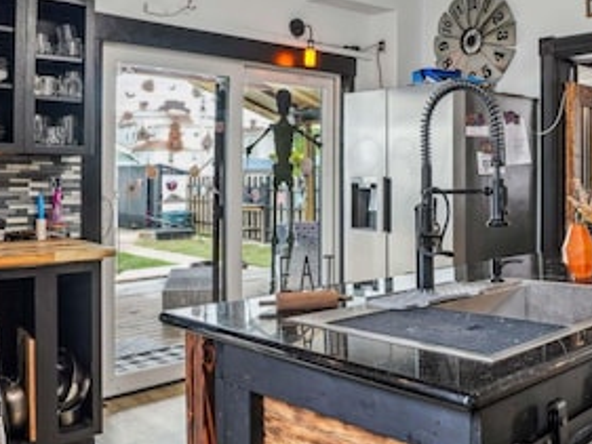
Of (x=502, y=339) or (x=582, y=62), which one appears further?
(x=582, y=62)

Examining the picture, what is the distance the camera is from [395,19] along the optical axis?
196 inches

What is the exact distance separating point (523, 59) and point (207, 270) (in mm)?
2493

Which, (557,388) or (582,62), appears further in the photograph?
(582,62)

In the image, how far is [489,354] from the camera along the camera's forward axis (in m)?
1.24

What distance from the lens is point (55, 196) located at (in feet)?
12.6

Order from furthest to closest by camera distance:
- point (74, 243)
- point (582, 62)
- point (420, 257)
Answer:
point (582, 62) > point (74, 243) > point (420, 257)

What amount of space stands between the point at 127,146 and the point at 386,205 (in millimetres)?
1606

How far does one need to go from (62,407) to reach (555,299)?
2.29 meters

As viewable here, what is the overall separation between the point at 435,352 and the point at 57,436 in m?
2.45

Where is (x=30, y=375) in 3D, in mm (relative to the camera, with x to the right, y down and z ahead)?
(-1078, 625, 3200)

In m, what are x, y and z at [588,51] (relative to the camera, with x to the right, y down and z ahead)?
(1.84, -1.07, 4.06)

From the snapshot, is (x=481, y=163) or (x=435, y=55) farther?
(x=435, y=55)

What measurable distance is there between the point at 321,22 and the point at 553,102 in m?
1.72

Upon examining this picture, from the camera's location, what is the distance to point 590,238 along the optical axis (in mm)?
2126

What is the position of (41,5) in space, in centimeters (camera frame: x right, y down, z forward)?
(-124, -109, 360)

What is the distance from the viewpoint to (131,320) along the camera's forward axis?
4.48m

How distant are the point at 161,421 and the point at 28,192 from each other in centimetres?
135

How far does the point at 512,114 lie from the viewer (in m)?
4.19

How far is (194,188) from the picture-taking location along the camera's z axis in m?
4.45

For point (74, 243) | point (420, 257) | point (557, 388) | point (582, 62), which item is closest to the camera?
point (557, 388)

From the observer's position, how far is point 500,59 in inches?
181

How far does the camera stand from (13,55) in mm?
3424
